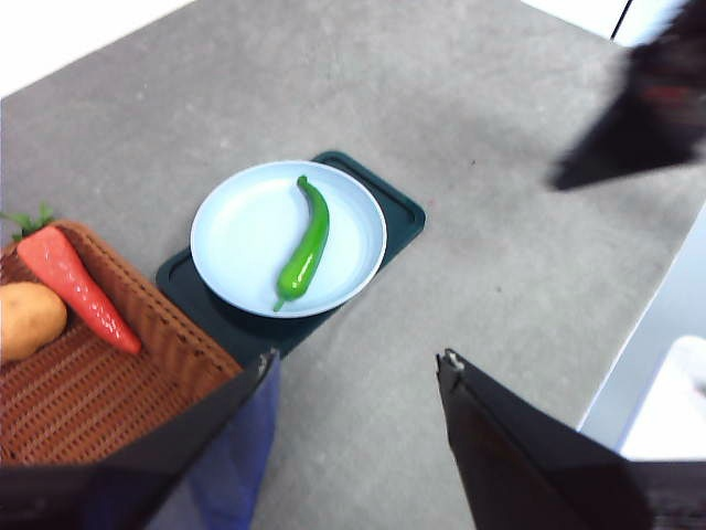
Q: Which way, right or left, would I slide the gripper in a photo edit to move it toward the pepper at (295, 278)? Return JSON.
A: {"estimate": "left"}
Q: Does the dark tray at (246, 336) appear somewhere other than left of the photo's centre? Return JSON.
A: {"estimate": "no"}
